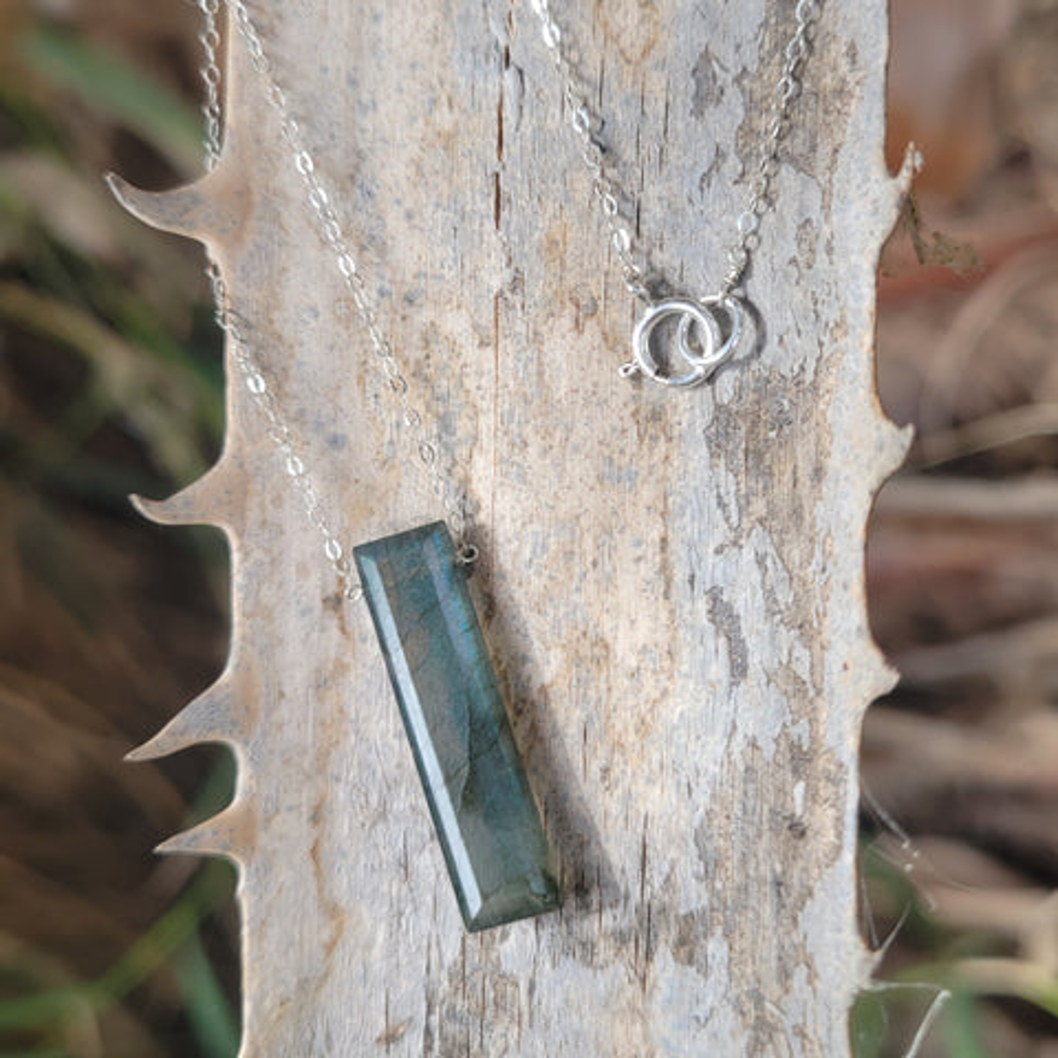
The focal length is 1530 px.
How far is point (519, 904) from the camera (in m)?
0.10
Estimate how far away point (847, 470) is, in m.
0.10
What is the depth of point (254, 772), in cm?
10.6
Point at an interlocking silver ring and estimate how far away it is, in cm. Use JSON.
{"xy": [684, 349], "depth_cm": 10.1}
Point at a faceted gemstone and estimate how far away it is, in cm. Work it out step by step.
Pixel: (459, 726)
Opposite edges: (397, 536), (512, 920)
Size in the image = √((512 − 397)² + (920 − 536)²) = 401 px
Actual size ≈ 2.7 cm
Distance = focal length × actual size / size in the image = 1530 × 2.7 / 401 = 10.3 cm
